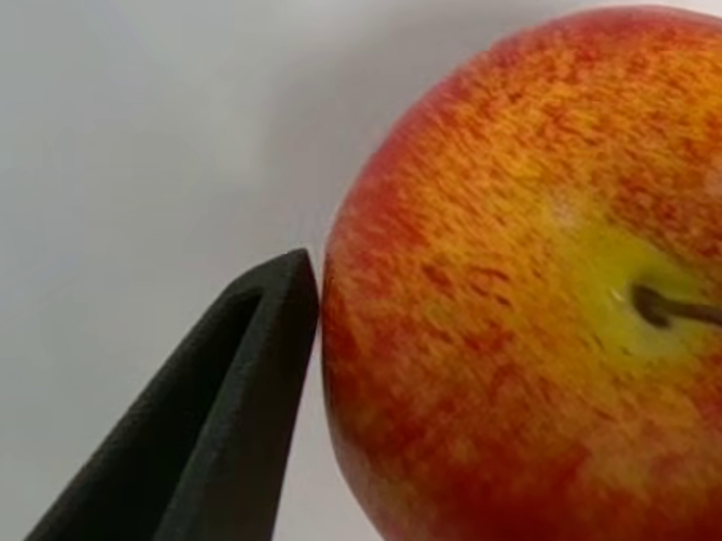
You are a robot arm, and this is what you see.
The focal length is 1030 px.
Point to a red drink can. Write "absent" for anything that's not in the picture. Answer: absent
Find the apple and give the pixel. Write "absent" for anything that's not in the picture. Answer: column 656, row 335
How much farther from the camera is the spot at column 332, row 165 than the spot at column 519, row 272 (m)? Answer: 0.082 m
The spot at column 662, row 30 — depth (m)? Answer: 0.114 m
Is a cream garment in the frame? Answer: No
